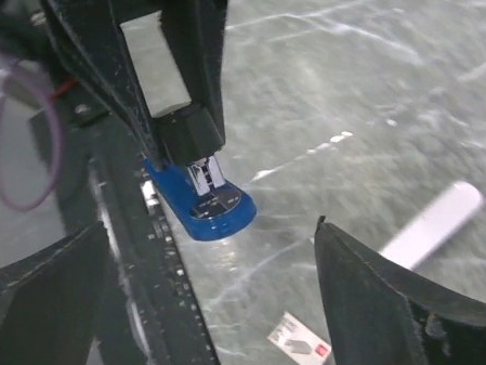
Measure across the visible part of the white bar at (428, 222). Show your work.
Real span ~ 2.9 cm
Endpoints: (420, 213), (445, 240)
Span in pixels = sqrt((445 - 420)**2 + (240 - 213)**2) = 37 px
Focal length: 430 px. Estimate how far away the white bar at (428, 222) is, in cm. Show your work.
Depth = focal length * real span / span in pixels = 430 * 2.9 / 37 = 33.7 cm
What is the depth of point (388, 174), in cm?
41.6
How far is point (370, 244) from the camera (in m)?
0.405
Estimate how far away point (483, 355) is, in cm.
5.2
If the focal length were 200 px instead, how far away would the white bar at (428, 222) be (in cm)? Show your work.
Depth = focal length * real span / span in pixels = 200 * 2.9 / 37 = 15.7 cm
